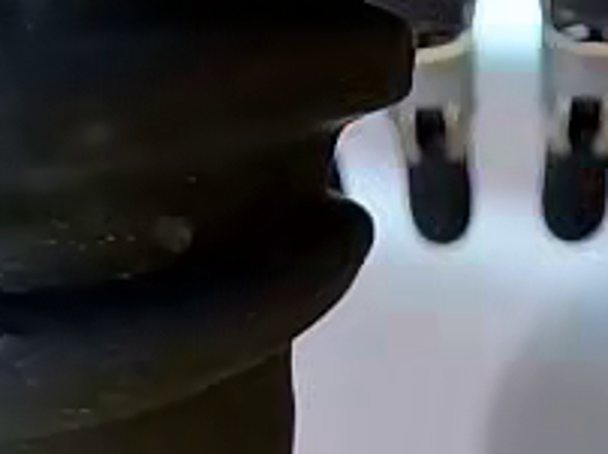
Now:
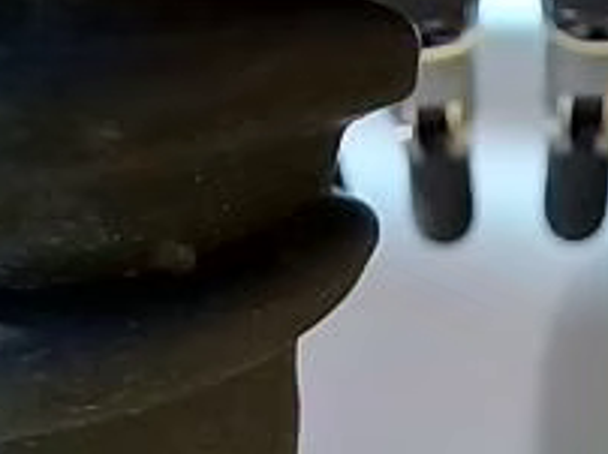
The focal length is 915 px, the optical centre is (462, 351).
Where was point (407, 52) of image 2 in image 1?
on the gripper
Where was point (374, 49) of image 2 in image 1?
on the gripper
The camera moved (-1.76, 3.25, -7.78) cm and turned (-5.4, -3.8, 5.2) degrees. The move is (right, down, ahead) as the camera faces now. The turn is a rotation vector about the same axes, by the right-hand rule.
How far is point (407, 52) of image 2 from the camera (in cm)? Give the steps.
Match in image 1: it moves with the camera, so can't triangulate
Estimated depth ≈ 6.8 cm
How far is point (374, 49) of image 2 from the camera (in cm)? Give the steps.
Match in image 1: it moves with the camera, so can't triangulate
Estimated depth ≈ 6.3 cm
